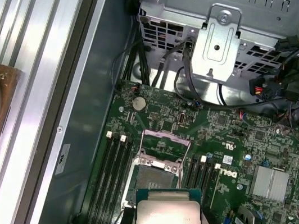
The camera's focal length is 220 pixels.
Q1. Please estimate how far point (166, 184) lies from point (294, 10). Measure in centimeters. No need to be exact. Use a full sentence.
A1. The Euclidean distance from point (166, 184) to point (294, 10) measures 27 centimeters.

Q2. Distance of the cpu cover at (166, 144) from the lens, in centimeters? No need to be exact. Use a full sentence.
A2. The cpu cover at (166, 144) appears at a camera distance of 32 centimeters.

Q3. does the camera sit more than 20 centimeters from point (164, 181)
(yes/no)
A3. yes

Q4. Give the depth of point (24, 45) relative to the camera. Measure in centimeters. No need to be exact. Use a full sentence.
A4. Along the camera's viewing axis, point (24, 45) is 37 centimeters out.

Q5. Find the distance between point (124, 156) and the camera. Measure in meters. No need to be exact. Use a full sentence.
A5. Point (124, 156) has a depth from the camera of 0.32 meters.

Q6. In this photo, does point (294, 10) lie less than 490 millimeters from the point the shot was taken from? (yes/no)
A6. yes

